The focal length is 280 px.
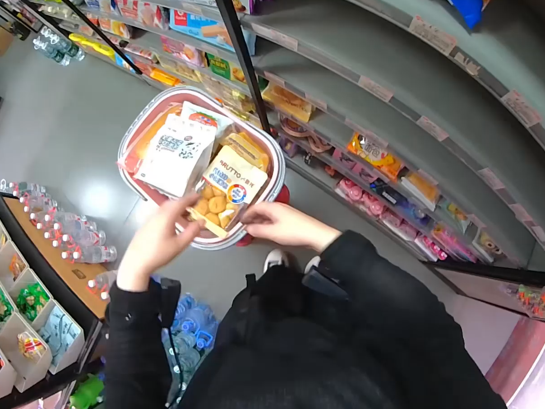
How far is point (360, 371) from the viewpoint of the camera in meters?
0.23

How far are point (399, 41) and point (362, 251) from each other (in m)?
0.33

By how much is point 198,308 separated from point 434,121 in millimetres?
1257

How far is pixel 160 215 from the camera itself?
0.33m

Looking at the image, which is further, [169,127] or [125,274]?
[169,127]

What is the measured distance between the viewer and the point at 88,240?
131.2 cm

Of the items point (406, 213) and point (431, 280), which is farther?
point (431, 280)

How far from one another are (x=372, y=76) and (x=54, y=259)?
4.957 feet

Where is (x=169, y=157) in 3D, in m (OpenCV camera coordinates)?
(-0.215, -0.099, 0.552)

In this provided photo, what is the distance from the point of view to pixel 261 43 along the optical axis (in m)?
0.59

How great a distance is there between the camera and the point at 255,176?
61.5 centimetres

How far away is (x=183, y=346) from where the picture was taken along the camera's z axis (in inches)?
40.72

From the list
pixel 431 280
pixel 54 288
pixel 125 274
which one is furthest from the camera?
pixel 431 280

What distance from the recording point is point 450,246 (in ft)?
2.77

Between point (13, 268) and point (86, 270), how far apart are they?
1.550 feet

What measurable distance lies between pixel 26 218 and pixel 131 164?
1208mm

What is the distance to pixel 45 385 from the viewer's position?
0.71 metres

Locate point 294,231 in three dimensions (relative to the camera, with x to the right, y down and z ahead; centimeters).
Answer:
(3.0, 3.6, 36.3)

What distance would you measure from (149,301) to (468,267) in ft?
3.63

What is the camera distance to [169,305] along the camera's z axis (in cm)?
34.8

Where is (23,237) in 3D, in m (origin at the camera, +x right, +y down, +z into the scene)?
(-1.283, 0.186, 0.995)

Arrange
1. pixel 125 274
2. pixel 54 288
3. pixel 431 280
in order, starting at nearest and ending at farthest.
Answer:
pixel 125 274, pixel 54 288, pixel 431 280
